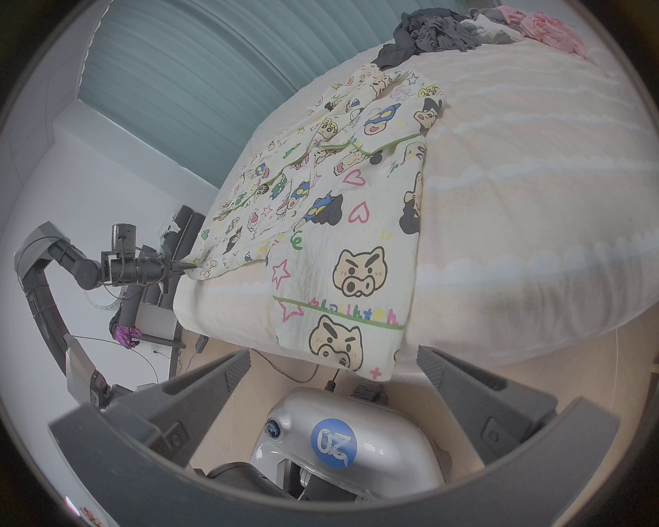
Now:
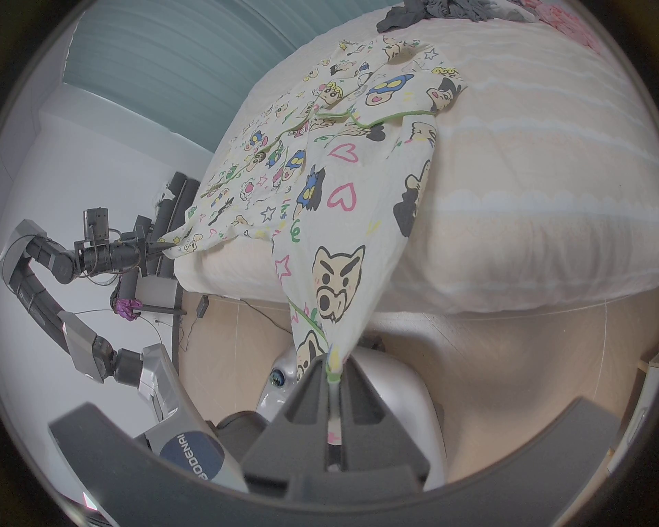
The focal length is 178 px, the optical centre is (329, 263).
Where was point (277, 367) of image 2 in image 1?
[273, 417]
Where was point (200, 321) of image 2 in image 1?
[199, 357]
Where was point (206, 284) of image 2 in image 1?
[202, 328]
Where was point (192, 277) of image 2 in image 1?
[189, 317]
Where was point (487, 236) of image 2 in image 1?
[487, 314]
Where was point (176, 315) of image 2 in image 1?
[175, 348]
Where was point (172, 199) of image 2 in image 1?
[178, 232]
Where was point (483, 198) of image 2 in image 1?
[482, 269]
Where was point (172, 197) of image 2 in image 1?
[178, 229]
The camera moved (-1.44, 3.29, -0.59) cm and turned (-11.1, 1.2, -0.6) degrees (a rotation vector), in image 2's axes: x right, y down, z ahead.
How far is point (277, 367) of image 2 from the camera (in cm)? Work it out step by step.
Same point in image 1: (273, 417)
Lens distortion: too large to triangulate
Depth ≈ 38.0 cm
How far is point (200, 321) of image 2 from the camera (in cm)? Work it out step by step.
Same point in image 1: (199, 357)
Lens distortion: too large to triangulate
Depth ≈ 133.7 cm
